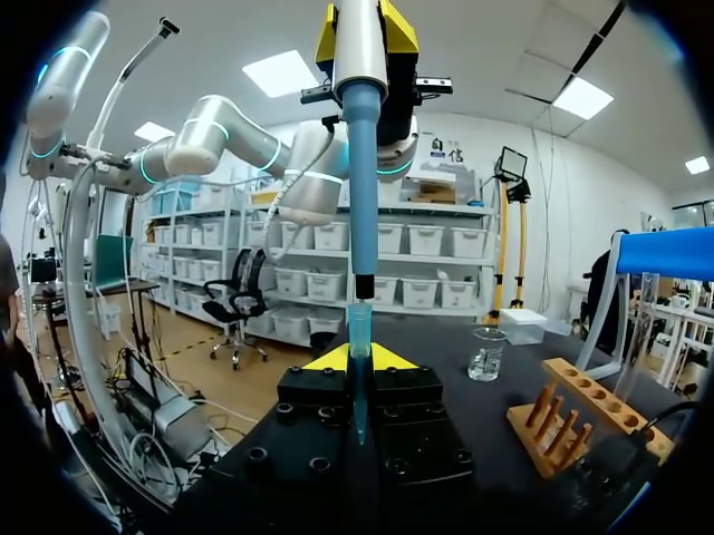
Estimate the camera's range to the spot at (541, 243).
A. 105 cm B. 201 cm C. 382 cm
=> B. 201 cm
How far into the scene is the spot at (509, 125), counting from the camera?
A. 296 cm B. 205 cm
=> B. 205 cm
Please compare the spot at (269, 144) and the spot at (281, 232) and say which is nearer to the camera.
A. the spot at (269, 144) B. the spot at (281, 232)
=> A. the spot at (269, 144)
How much is the distance from the spot at (541, 243) to the spot at (512, 215)?
A. 47 cm B. 87 cm
=> A. 47 cm
How far is the spot at (223, 381) from me, looking through this camera?
A. 189 cm B. 130 cm C. 403 cm D. 276 cm
=> B. 130 cm
